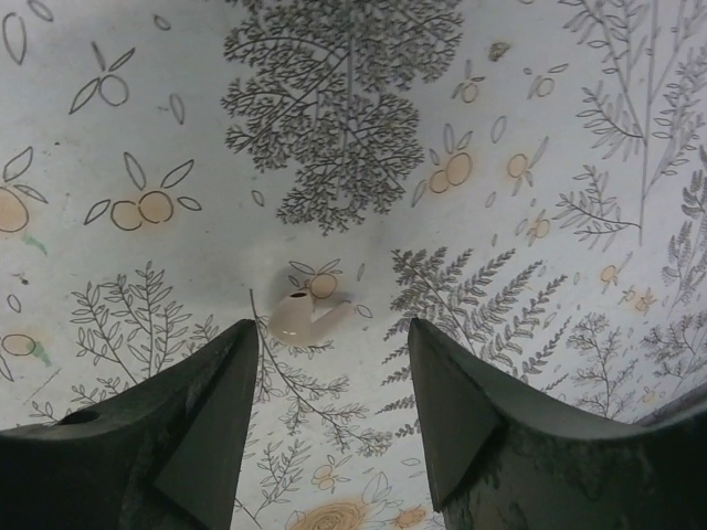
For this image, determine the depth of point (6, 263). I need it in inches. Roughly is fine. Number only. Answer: 5
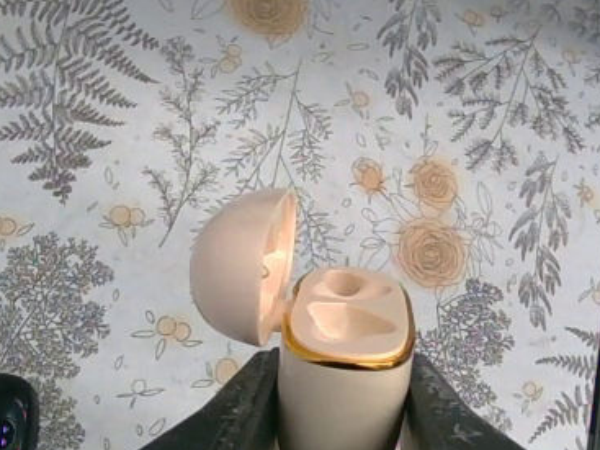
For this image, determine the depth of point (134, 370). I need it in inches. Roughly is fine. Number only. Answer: 13
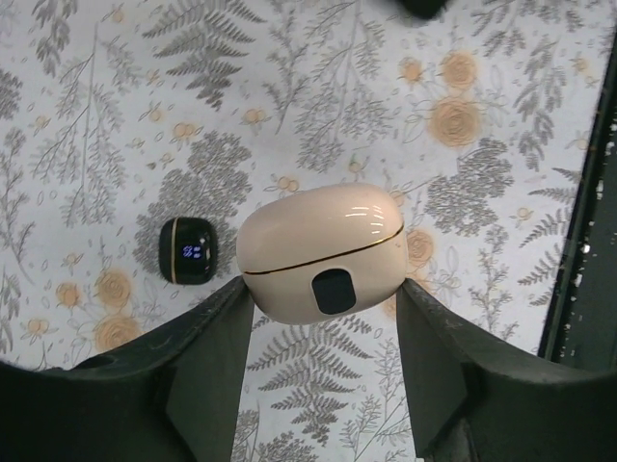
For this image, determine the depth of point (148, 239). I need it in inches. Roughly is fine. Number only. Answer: 14
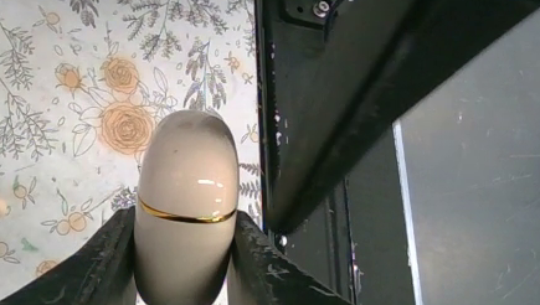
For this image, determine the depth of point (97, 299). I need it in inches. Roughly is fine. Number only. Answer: 3
